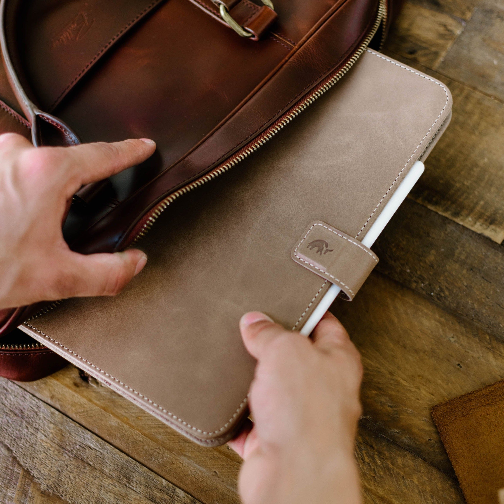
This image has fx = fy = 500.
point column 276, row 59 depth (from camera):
29.9 cm
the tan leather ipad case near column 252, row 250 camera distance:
28.4 cm
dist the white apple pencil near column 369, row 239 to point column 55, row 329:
18.6 cm
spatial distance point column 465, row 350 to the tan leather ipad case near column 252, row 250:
17.6 cm
